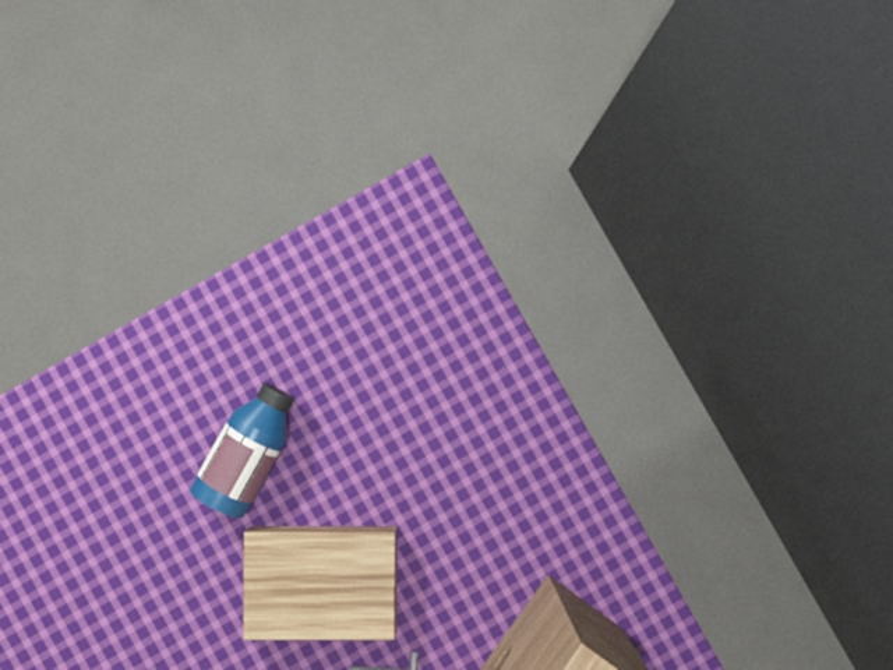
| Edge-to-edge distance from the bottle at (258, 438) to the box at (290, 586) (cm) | 1.2 |
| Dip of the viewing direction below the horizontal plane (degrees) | 88 |
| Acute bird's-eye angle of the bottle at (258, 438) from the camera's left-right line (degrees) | 61 |
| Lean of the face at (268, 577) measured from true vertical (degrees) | 90 |
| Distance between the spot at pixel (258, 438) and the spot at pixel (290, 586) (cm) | 12.9 |
